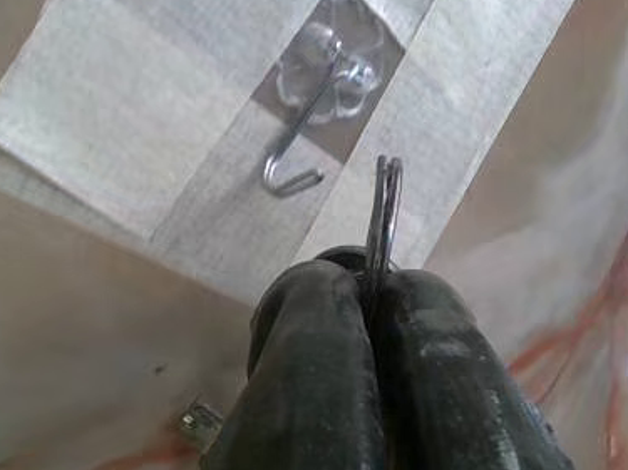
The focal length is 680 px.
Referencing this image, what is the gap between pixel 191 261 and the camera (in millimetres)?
116

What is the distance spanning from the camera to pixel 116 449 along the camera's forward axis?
0.407ft

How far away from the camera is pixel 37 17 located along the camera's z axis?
0.089 meters

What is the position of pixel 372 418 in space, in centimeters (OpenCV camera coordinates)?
(0.5, 1.7, 6.3)

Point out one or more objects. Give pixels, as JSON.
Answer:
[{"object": "thin metal key ring", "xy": [386, 211]}]

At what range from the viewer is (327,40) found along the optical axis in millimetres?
113

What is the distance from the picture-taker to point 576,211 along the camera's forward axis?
17.0 centimetres

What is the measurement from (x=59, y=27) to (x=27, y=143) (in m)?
0.017

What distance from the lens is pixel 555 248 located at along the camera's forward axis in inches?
6.75

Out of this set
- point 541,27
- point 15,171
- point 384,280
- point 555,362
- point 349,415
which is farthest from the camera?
point 555,362

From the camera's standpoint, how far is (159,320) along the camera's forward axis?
0.384 feet

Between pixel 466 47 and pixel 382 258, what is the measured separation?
0.145ft

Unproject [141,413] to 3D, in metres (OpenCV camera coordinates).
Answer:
(-0.032, 0.034, 0.124)

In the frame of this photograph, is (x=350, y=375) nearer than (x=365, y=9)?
Yes

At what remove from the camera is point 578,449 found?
0.225 m

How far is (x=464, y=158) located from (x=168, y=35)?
0.221 feet

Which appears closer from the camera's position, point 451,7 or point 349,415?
point 349,415

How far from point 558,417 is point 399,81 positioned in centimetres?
13.6
